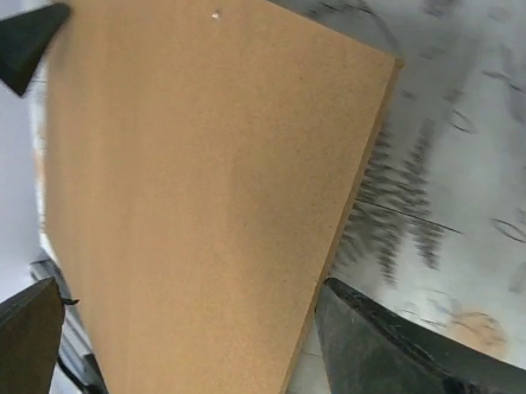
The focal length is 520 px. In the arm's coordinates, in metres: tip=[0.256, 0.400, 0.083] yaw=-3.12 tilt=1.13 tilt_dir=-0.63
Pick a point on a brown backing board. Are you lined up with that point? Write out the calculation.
Brown backing board: pixel (217, 97)
Going straight down, the gripper lands at: (296, 263)
Error right in the picture ≈ -0.060 m
Error up in the picture ≈ 0.050 m
Picture right, in the arm's axes = (cos(yaw), sin(yaw)) = (cos(-3.12), sin(-3.12)) = (-1.000, -0.022)
Picture up, in the arm's axes = (-sin(yaw), cos(yaw)) = (0.022, -1.000)
Move = error right · picture right + error up · picture up = -0.060 · (-1.000, -0.022) + 0.050 · (0.022, -1.000) = (0.061, -0.049) m
Target = tip + move = (0.256, 0.400) + (0.061, -0.049) = (0.317, 0.351) m
Length of the move = √(0.061² + (-0.049)²) = 0.078 m
Lined up (within 0.02 m)? 0.078 ≥ 0.02, so no
